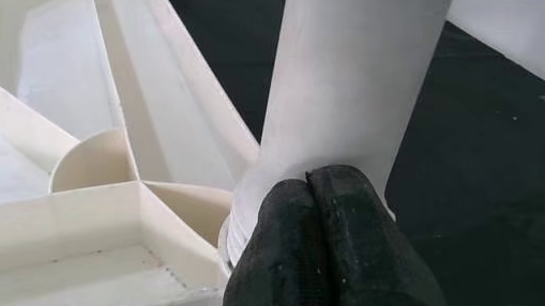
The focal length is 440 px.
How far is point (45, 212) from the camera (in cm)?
13.5
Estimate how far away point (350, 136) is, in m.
0.095
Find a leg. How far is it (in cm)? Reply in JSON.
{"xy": [364, 49], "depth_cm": 8.4}
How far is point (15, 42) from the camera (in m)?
0.274
